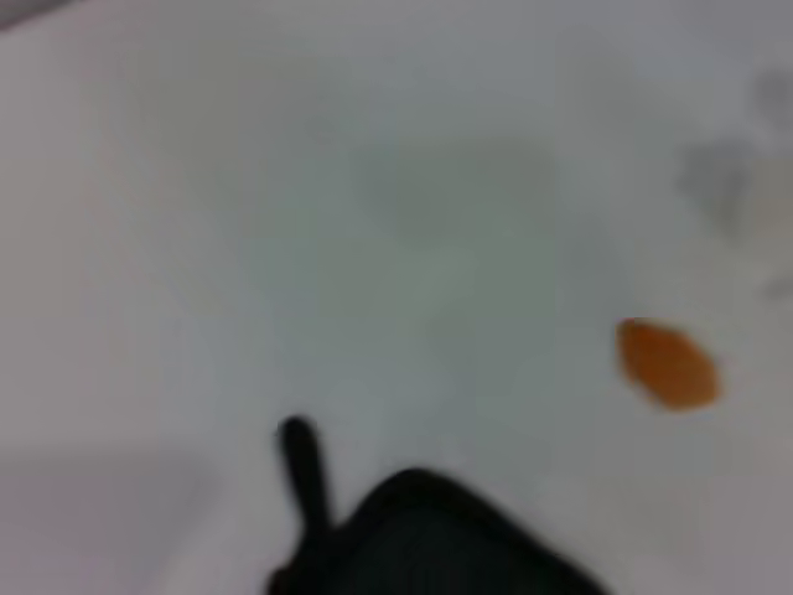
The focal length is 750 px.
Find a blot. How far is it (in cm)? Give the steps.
Pixel: (668, 362)
Endpoints: (617, 324), (712, 402)
Span in the image = √((712 − 617)² + (402 − 324)²) = 123 px
True span ≈ 5.8 cm
Depth = focal length × true span ÷ span in the image = 750 × 5.8 ÷ 123 = 35.4 cm
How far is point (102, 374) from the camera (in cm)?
30.5
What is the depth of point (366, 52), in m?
0.42
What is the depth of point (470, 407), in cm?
33.5
